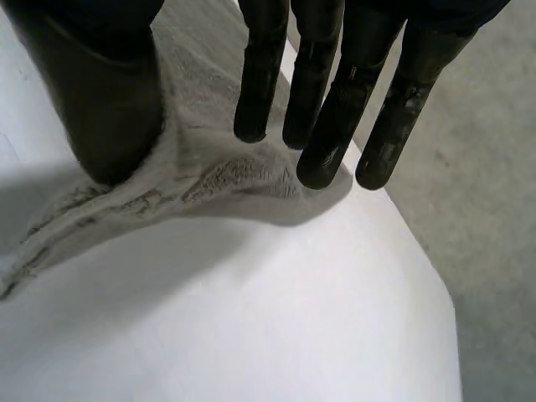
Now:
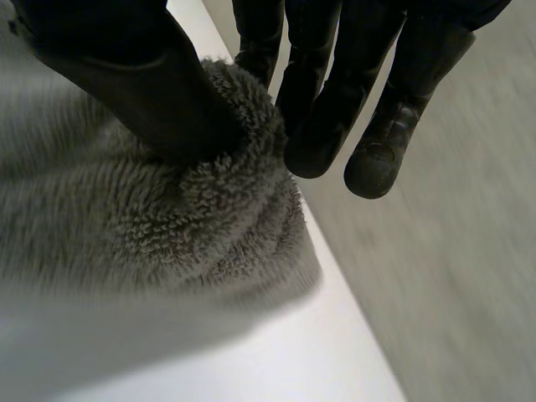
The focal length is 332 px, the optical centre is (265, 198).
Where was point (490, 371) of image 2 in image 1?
[475, 174]
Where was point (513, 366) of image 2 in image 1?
[495, 165]
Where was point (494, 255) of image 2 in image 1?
[485, 62]
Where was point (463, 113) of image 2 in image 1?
out of view
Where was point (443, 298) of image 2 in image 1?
[434, 117]
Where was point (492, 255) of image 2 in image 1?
[483, 63]
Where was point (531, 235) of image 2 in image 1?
[524, 33]
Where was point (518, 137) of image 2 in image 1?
out of view
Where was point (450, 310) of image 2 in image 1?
[440, 127]
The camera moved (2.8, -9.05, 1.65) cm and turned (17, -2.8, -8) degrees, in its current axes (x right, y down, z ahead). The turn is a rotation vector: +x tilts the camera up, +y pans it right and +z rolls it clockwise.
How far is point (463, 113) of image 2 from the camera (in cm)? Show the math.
Same point in image 1: out of view, so can't triangulate
Depth: about 52.5 cm
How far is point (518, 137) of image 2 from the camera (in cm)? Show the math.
Same point in image 1: out of view, so can't triangulate
Depth: about 48.6 cm
